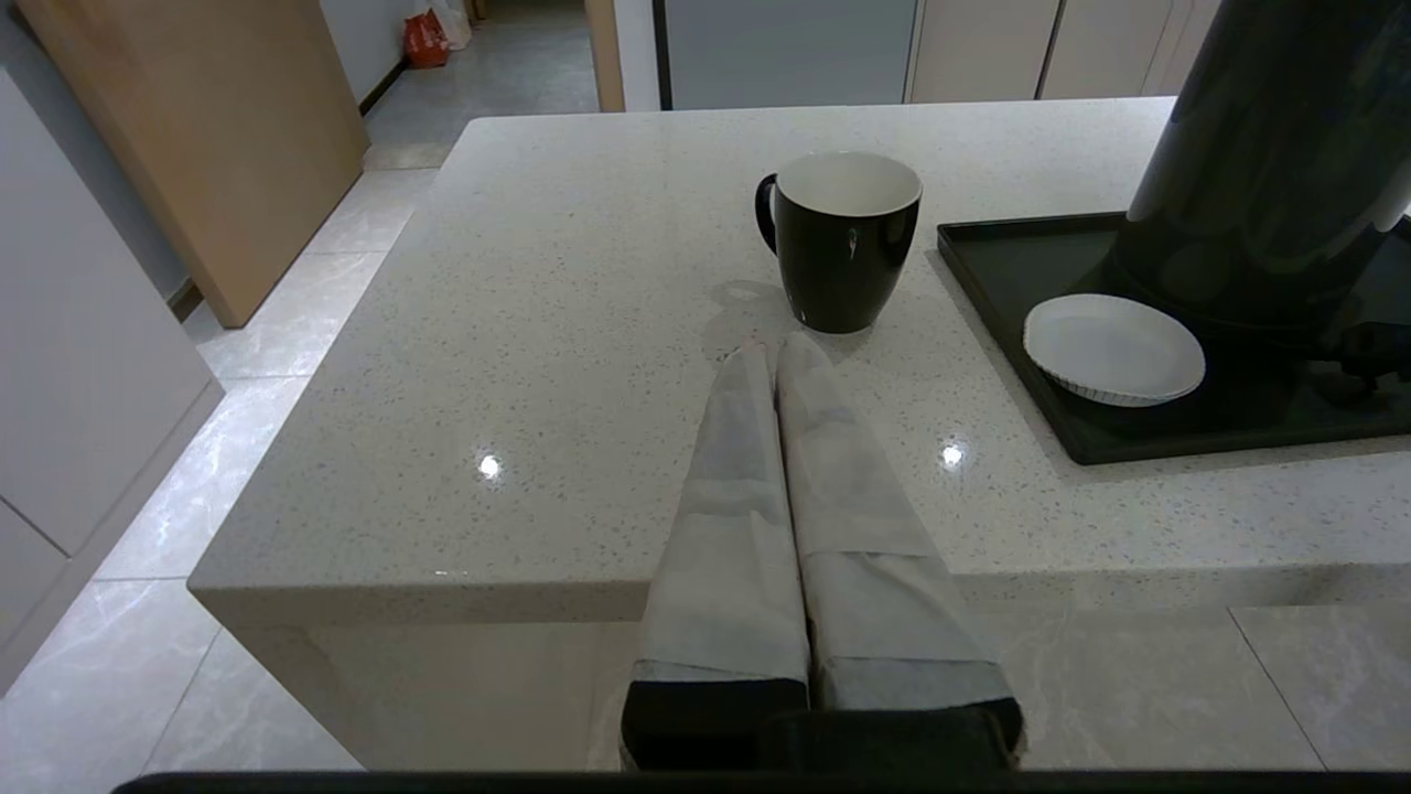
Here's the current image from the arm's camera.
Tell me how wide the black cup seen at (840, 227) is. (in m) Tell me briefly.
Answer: Looks like 0.090 m.
